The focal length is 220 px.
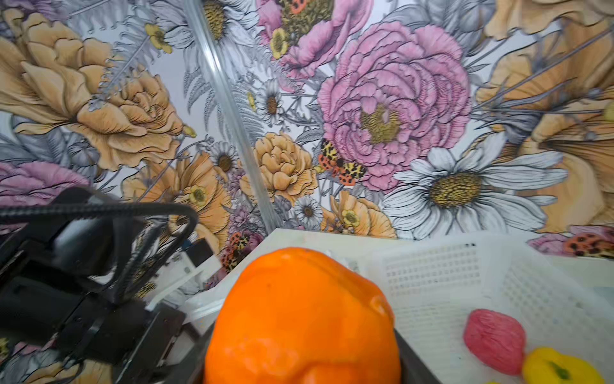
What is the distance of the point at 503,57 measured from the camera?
0.373 meters

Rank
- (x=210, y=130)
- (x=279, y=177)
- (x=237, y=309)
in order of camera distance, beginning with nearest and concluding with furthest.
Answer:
(x=237, y=309) → (x=210, y=130) → (x=279, y=177)

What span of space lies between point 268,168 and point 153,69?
42.3cm

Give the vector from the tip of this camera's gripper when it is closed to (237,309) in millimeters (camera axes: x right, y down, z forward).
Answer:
(-20, -17, -22)

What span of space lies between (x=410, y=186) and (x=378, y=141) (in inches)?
5.43

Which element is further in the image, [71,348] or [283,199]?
[283,199]

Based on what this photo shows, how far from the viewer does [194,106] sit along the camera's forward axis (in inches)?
26.44

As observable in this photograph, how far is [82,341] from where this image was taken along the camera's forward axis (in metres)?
0.188

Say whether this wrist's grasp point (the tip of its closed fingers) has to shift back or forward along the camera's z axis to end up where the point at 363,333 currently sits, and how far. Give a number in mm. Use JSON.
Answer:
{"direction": "back", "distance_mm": 26}

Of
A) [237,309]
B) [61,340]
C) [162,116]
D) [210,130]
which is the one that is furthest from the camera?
[210,130]

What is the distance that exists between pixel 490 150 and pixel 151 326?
615 millimetres

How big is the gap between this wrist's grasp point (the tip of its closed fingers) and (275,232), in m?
0.783

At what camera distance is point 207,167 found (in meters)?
0.708

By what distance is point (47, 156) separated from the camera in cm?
43.6

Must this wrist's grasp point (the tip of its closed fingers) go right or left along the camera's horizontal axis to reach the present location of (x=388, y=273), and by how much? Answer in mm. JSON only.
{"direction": "right", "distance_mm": 176}

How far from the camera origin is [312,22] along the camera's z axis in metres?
0.518

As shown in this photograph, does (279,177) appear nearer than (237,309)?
No

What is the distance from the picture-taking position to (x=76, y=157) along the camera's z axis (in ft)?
1.538

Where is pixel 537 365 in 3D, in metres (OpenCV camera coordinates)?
(0.291, 0.185, 0.263)

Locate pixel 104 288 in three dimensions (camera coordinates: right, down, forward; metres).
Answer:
(-0.183, 0.074, 0.200)

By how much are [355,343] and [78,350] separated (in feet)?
0.844

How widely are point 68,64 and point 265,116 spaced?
1.493ft

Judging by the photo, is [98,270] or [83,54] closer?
[98,270]

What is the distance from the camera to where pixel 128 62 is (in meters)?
0.542

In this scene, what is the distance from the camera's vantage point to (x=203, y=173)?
695 millimetres

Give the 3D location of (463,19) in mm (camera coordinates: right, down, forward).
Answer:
(287, -305, 381)

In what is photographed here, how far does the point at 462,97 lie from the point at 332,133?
11.70 inches
